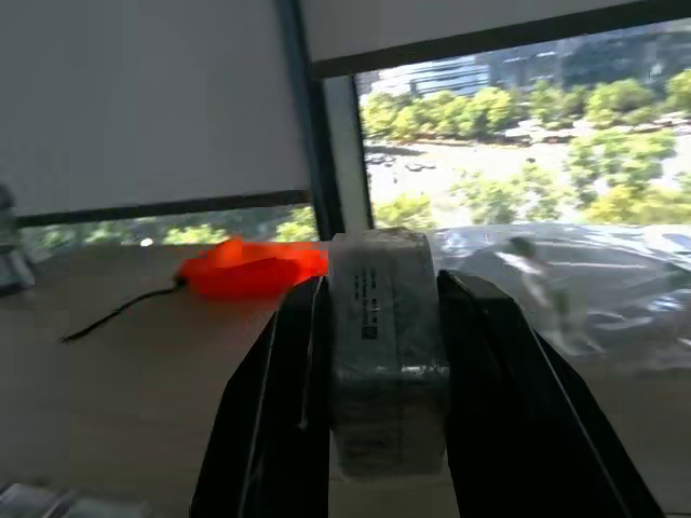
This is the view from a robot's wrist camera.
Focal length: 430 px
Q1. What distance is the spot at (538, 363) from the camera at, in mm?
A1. Roughly 63 millimetres

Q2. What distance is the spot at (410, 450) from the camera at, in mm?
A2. Roughly 79 millimetres

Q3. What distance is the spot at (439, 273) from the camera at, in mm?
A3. Roughly 95 millimetres

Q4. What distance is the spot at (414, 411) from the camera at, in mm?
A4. Roughly 72 millimetres

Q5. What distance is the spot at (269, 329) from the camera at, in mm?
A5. Roughly 73 millimetres

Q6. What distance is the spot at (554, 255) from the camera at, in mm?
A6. Roughly 358 millimetres

